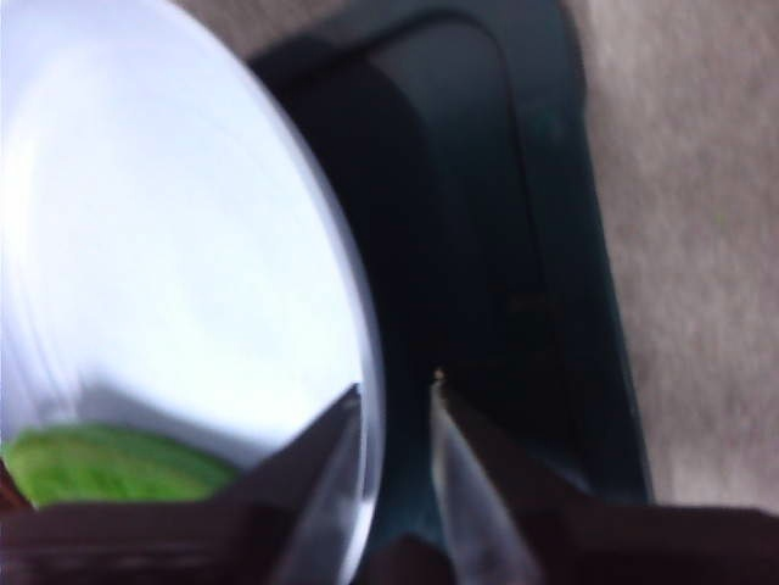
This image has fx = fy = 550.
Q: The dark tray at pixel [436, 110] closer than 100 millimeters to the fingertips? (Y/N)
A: Y
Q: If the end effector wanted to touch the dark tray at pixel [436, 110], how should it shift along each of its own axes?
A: right: 7 millimeters, then up: 65 millimeters, then forward: 25 millimeters
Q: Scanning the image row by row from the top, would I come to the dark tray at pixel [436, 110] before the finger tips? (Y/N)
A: Y
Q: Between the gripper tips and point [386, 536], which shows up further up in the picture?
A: the gripper tips
